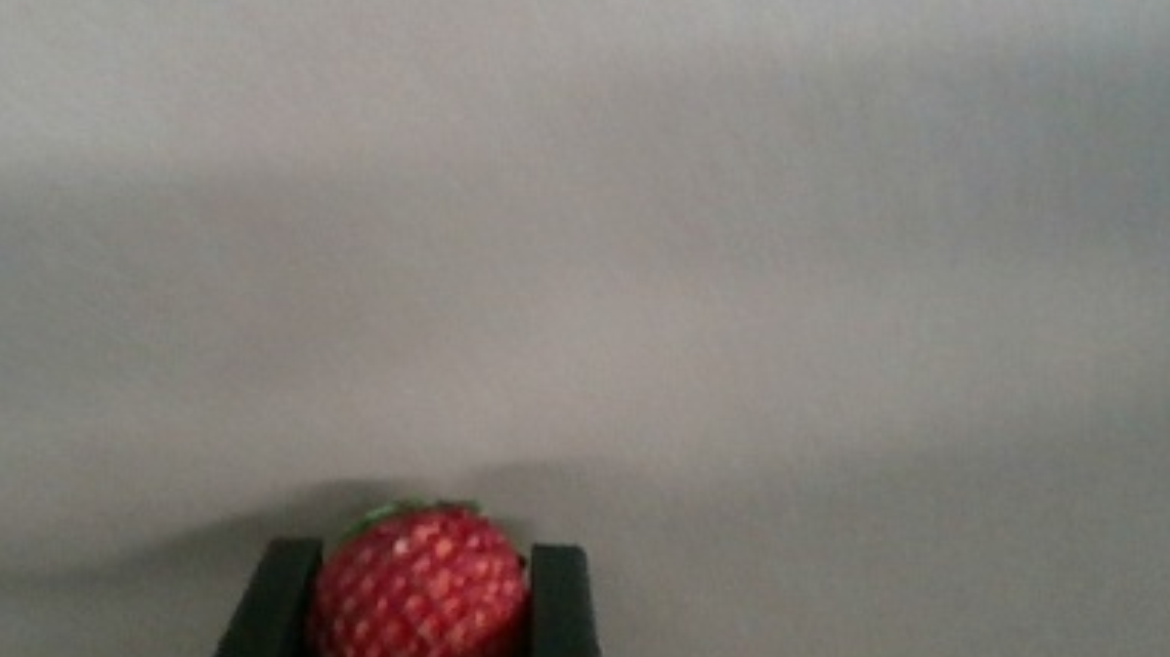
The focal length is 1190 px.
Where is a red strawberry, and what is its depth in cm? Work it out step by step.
Pixel: (416, 640)
Edges: (305, 646), (529, 646)
Size in the image = 529 − 305 = 224 px
Actual size ≈ 2.6 cm
Distance = focal length × actual size ÷ size in the image = 1190 × 2.6 ÷ 224 = 13.8 cm
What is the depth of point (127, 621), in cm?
17.0
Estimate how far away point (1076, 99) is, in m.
0.167
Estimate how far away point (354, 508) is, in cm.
16.9
